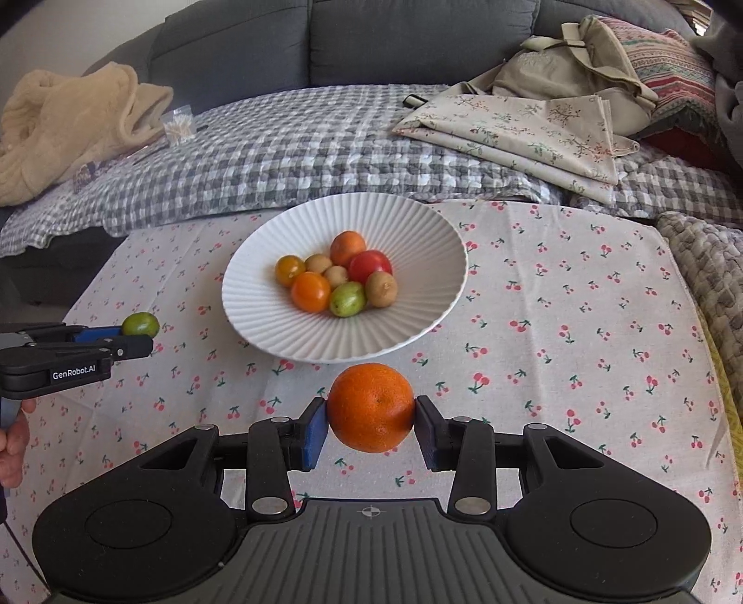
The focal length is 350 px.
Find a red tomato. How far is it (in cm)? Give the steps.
Location: (370, 260)
Edge pixels: (348, 273), (387, 258)
Size in pixels = √((387 - 348)² + (273 - 258)²) = 42 px
Actual size ≈ 3.7 cm
Depth = focal length · actual size / size in pixels = 350 · 3.7 / 42 = 30.8 cm
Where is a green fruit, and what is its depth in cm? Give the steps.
Location: (347, 298)
Edge pixels: (329, 299), (366, 299)
Size in pixels = 366 - 329 = 37 px
Actual size ≈ 3.0 cm
Depth = focal length · actual size / size in pixels = 350 · 3.0 / 37 = 28.4 cm
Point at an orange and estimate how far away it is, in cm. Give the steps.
Location: (370, 399)
Edge pixels: (371, 363), (371, 452)
Size in pixels = 452 - 363 = 89 px
Actual size ≈ 3.5 cm
Depth = focal length · actual size / size in pixels = 350 · 3.5 / 89 = 13.8 cm
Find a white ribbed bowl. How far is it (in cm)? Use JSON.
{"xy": [424, 248], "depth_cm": 31.2}
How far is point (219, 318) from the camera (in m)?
0.324
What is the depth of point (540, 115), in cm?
43.2
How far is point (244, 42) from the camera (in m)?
0.690
